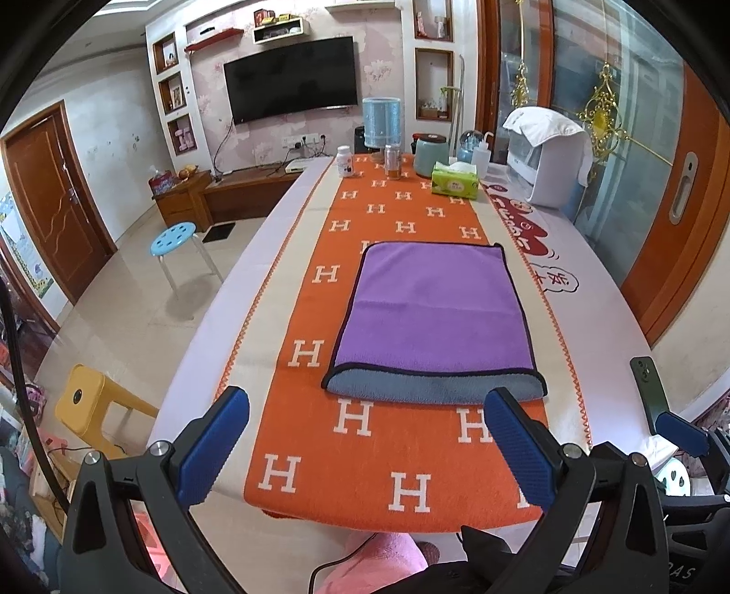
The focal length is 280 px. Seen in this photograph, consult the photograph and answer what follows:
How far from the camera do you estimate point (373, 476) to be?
0.273 m

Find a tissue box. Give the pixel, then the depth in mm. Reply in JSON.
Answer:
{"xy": [456, 181], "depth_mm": 685}

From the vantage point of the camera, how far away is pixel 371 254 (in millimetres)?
536

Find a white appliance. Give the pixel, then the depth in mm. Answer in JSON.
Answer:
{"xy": [550, 157], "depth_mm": 563}

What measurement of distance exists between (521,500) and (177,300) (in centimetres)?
207.7

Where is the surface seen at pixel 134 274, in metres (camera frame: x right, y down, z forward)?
(-2.109, -0.323, 1.940)

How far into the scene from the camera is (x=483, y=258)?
1.685 feet

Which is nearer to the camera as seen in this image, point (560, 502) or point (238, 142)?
point (560, 502)

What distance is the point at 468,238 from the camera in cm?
57.7

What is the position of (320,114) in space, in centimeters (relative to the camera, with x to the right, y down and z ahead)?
(-36.0, -162.4, 190.7)

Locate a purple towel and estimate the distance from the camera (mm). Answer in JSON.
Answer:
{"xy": [435, 310], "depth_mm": 431}

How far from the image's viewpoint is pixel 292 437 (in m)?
0.308

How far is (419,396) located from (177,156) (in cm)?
303.7

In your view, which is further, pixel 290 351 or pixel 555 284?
pixel 555 284

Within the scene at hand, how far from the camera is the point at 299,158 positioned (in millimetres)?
2183

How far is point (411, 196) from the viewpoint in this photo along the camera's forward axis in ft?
2.382

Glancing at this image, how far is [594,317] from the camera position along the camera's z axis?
1.324ft

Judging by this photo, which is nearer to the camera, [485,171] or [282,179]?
[485,171]

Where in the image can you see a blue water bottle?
[382,122]

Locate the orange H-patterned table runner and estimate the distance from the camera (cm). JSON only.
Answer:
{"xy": [366, 437], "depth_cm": 30.7}

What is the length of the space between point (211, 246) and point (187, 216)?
510mm

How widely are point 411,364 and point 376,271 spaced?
0.199 metres
